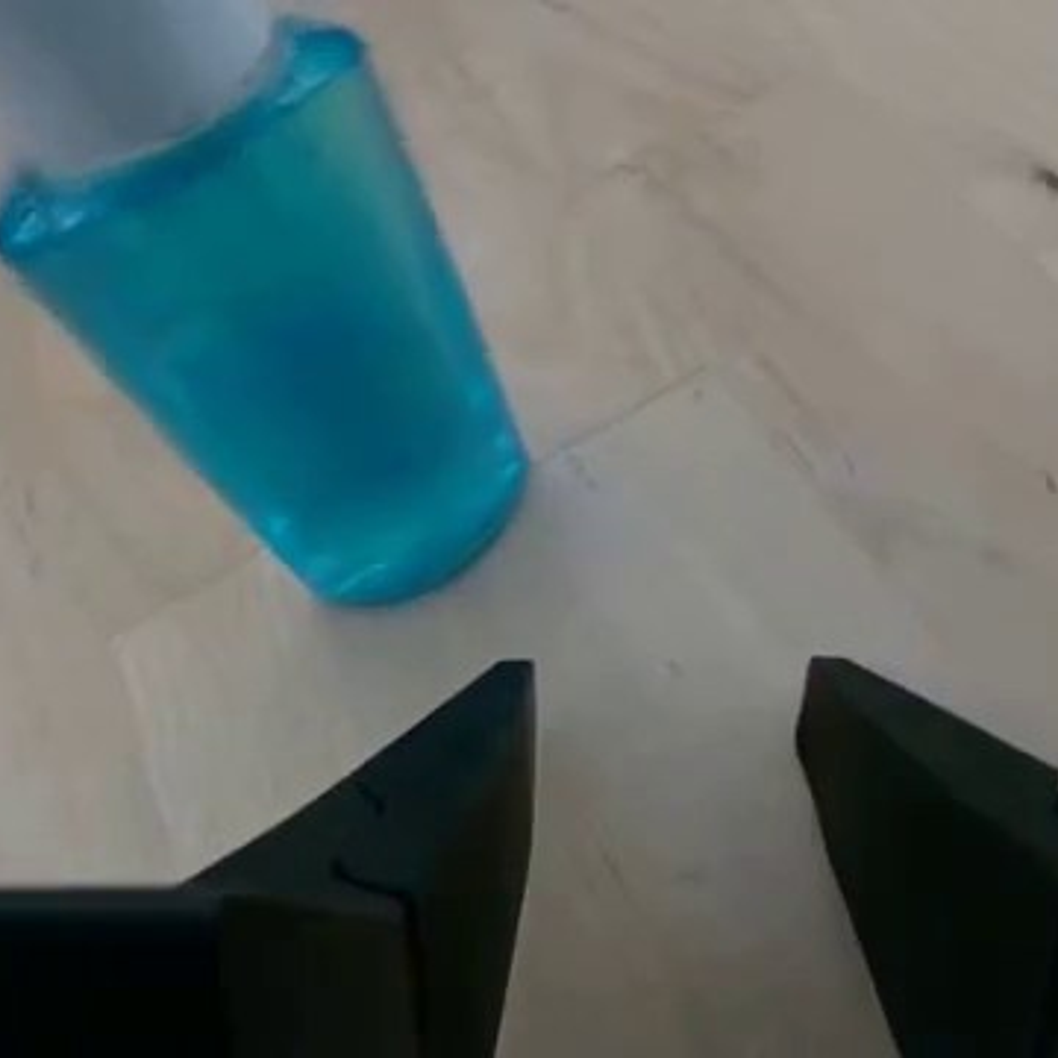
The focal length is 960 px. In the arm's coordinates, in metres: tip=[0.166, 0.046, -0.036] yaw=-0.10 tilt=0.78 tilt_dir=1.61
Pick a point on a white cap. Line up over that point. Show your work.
White cap: pixel (101, 74)
Where the gripper would land: (668, 707)
Offset right in the picture ≈ -0.041 m
Offset up in the picture ≈ 0.037 m
Picture right, in the arm's axes = (cos(yaw), sin(yaw)) = (cos(-0.10), sin(-0.10)) = (0.995, -0.100)
Picture up, in the arm's axes = (-sin(yaw), cos(yaw)) = (0.100, 0.995)
Move = offset right × picture right + offset up × picture up = -0.041 × (0.995, -0.100) + 0.037 × (0.100, 0.995) = (-0.037, 0.041) m
New position = tip + move = (0.166, 0.046) + (-0.037, 0.041) = (0.129, 0.087) m
Length of the move = √((-0.037)² + 0.041²) = 0.055 m
Lined up already (within 0.02 m)? 0.055 ≥ 0.02, so no
